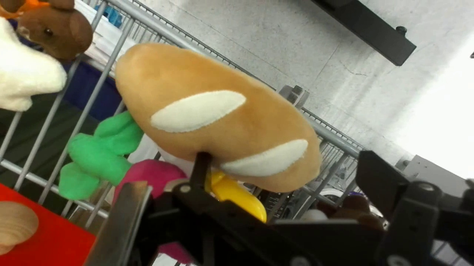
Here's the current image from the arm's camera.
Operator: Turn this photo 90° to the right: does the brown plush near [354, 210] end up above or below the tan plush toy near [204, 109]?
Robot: below
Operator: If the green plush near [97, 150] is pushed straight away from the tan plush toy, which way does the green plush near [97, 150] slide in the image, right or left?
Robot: left
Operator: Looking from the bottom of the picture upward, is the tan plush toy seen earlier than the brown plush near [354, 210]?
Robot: no
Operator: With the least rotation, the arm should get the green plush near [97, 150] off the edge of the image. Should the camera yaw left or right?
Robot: right
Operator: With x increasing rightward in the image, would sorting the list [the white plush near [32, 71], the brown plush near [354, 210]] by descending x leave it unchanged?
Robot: no
